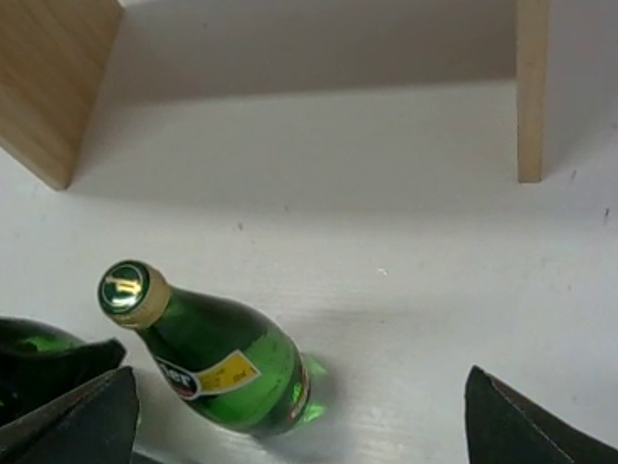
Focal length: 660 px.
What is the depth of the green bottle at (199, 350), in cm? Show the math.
Actual size ≈ 5.4 cm
Endpoints: (178, 394), (225, 299)
Size in the image = √((225 − 178)² + (394 − 299)²) = 106 px
Distance from the camera = focal length × actual size ÷ size in the image = 660 × 5.4 ÷ 106 = 33.6 cm
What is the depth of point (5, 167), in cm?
59.3
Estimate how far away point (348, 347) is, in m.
0.440
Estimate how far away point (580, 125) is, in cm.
44.9
